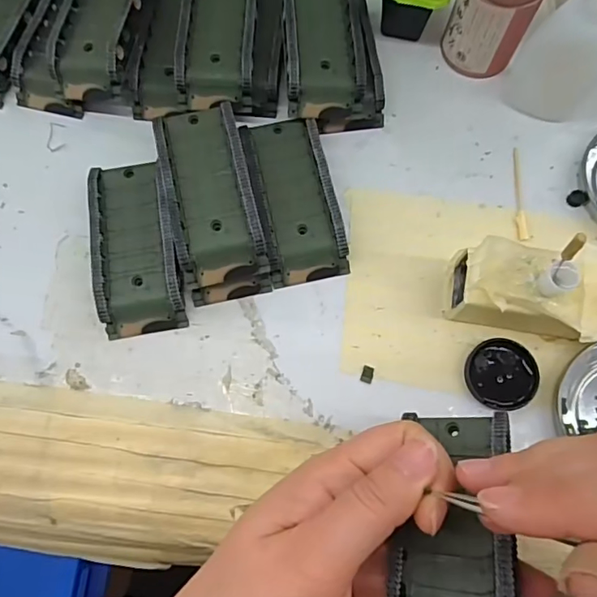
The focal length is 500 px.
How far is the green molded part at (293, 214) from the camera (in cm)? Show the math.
Endpoints: (279, 122), (314, 281)
Real size ≈ 9.1 cm
Apparent size = √((314 - 279)² + (281 - 122)²) = 163 px
Distance from the camera = focal length × real size / apparent size = 500 × 9.1 / 163 = 27.9 cm
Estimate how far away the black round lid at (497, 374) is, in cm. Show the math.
Endpoints: (464, 374), (540, 374)
Real size ≈ 3.9 cm
Apparent size = 540 - 464 = 76 px
Distance from the camera = focal length × real size / apparent size = 500 × 3.9 / 76 = 25.7 cm
